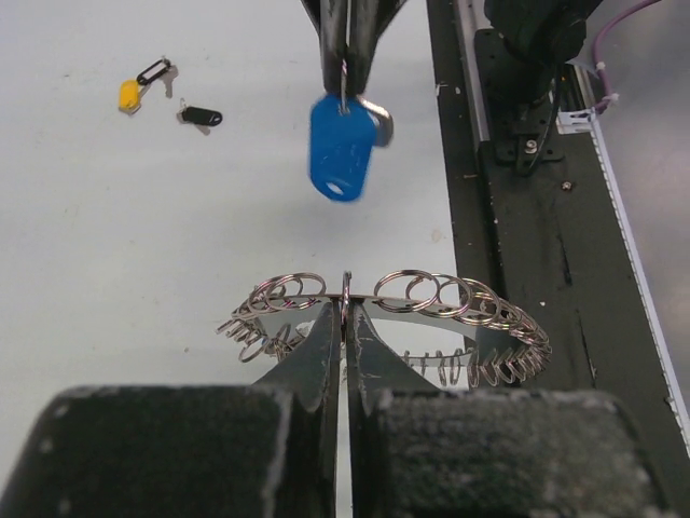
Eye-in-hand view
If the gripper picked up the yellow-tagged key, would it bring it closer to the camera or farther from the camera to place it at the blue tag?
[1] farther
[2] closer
[2]

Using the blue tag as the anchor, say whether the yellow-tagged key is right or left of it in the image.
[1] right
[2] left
[2]

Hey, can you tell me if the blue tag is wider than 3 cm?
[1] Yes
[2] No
[2]

